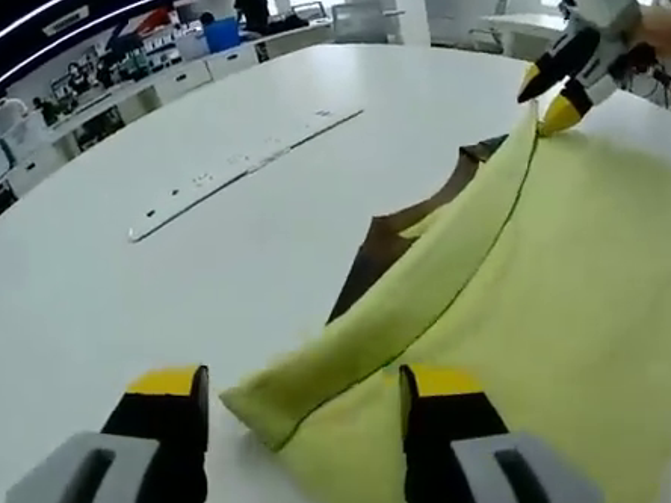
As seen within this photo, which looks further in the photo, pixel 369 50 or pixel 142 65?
pixel 142 65

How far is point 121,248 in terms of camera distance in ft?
0.79

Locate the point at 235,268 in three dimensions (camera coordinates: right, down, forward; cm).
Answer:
(-6.5, 1.1, 20.0)

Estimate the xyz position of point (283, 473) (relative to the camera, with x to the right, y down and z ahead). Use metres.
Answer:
(-0.018, 0.092, 0.107)

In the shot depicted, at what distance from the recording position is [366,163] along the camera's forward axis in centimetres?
26.6

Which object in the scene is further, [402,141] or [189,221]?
[402,141]

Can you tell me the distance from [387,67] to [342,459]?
0.59m

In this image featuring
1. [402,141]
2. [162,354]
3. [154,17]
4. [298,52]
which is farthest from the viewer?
[154,17]

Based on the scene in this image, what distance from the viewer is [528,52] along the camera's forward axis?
1.95 m

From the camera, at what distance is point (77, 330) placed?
0.575ft

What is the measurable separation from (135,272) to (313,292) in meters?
0.15

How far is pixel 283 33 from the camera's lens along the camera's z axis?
207.9cm

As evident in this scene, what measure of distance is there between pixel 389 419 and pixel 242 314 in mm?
99

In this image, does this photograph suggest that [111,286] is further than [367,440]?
Yes

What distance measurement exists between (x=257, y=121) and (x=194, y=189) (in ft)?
0.54

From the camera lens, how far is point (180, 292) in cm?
19.1

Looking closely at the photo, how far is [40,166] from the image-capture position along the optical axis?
1240 millimetres

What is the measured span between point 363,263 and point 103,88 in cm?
572.1

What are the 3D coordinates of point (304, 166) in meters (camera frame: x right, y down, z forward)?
(-0.027, -0.076, 0.280)

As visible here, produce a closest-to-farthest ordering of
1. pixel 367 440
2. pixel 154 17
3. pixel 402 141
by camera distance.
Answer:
pixel 367 440, pixel 402 141, pixel 154 17

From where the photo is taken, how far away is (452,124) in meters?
0.30

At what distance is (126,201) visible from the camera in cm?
30.7

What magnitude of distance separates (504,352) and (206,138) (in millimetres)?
421
